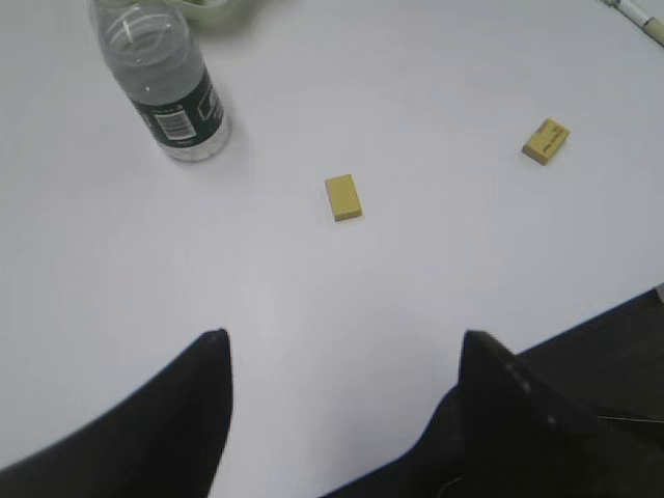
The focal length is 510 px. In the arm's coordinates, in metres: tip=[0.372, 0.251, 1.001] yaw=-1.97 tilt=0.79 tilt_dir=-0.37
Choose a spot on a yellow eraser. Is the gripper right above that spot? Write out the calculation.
Yellow eraser: pixel (552, 134)
Spot straight below the gripper: (347, 426)
Error right in the picture ≈ 0.159 m
Error up in the picture ≈ 0.212 m
Picture right, in the arm's axes = (cos(yaw), sin(yaw)) = (cos(-1.97), sin(-1.97)) = (-0.389, -0.921)
Picture up, in the arm's axes = (-sin(yaw), cos(yaw)) = (0.921, -0.389)
Move = error right * picture right + error up * picture up = 0.159 * (-0.389, -0.921) + 0.212 * (0.921, -0.389) = (0.133, -0.229) m
Goal = tip + move = (0.372, 0.251) + (0.133, -0.229) = (0.505, 0.022) m
Distance to move = sqrt(0.133^2 + (-0.229)^2) = 0.265 m
Lined up (within 0.02 m)? 0.265 >= 0.02, so no
